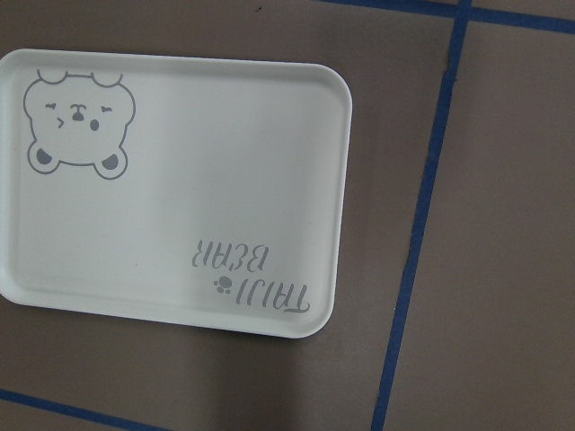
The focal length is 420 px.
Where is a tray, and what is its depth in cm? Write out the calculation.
Pixel: (172, 184)
Opposite edges: (163, 320), (177, 57)
Size in the image = sqrt((177 - 163)^2 + (320 - 57)^2) = 263 px
Physical size ≈ 22.4 cm
Depth = focal length * physical size / size in the image = 420 * 22.4 / 263 = 35.8 cm
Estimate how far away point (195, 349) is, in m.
0.368
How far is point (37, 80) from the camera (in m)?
0.359
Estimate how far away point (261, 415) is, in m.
0.367
